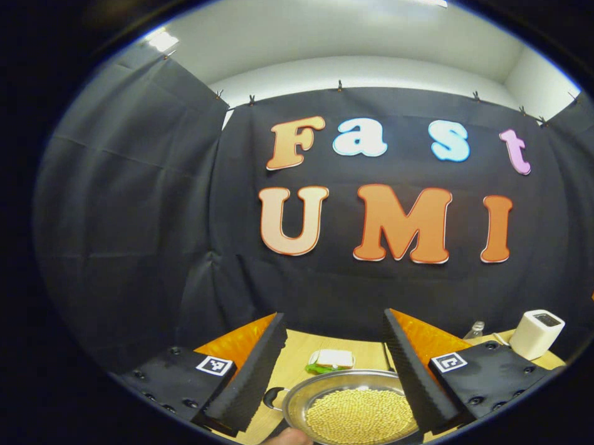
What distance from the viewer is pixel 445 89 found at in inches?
29.01

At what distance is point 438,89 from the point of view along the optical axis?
2.498 ft

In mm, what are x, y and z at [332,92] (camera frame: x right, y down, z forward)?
(182, -916, 987)

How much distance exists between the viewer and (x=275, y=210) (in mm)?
861

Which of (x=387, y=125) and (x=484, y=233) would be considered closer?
(x=484, y=233)

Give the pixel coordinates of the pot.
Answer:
(353,412)

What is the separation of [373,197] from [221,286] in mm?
814

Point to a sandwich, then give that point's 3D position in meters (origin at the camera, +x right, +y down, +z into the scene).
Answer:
[331,360], at (0.085, 0.474, 0.465)

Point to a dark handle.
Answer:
(272,397)

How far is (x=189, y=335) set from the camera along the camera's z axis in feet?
2.223

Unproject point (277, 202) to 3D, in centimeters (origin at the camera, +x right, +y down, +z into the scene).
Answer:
(-8.7, -9.8, 86.7)

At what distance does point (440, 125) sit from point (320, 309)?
1.084m

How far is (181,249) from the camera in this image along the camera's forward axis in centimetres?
77.4

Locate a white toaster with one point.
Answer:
[536,334]

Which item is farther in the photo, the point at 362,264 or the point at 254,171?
the point at 254,171

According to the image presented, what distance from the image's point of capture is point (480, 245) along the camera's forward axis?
0.483 meters

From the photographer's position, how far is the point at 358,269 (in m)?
0.679

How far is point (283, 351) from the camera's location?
0.560 m

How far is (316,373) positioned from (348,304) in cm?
33.4

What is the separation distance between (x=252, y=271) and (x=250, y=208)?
0.336 m

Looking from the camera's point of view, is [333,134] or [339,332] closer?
[339,332]
